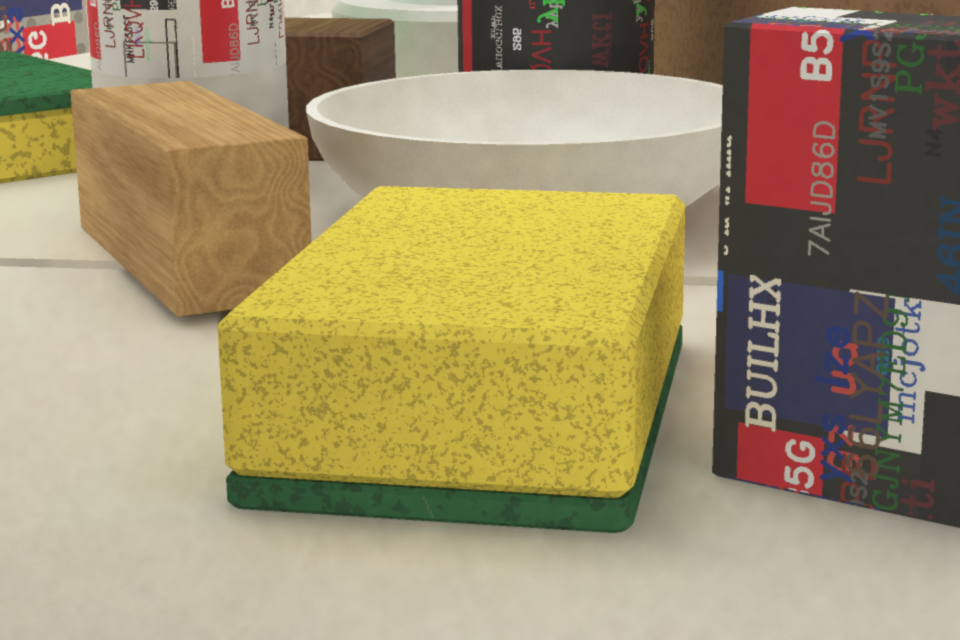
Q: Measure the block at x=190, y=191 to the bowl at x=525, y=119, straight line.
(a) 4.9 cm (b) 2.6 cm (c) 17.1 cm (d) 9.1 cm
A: c
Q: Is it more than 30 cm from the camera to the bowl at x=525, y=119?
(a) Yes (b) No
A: a
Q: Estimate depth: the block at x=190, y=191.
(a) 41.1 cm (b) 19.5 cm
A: a
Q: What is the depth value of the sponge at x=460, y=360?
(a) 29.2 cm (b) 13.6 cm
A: a
